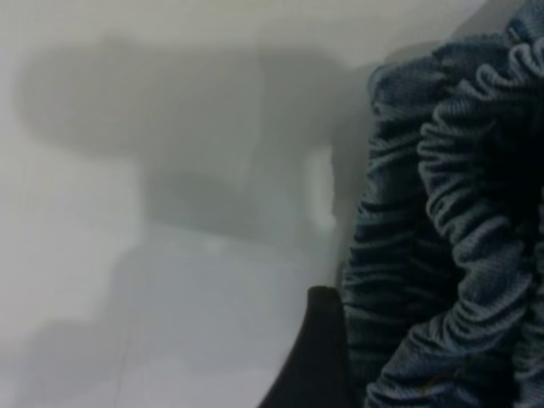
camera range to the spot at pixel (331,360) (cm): 9.3
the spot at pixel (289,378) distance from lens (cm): 8.8
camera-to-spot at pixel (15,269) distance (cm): 17.1
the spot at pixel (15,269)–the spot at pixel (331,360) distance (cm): 12.3
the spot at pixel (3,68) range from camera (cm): 15.9
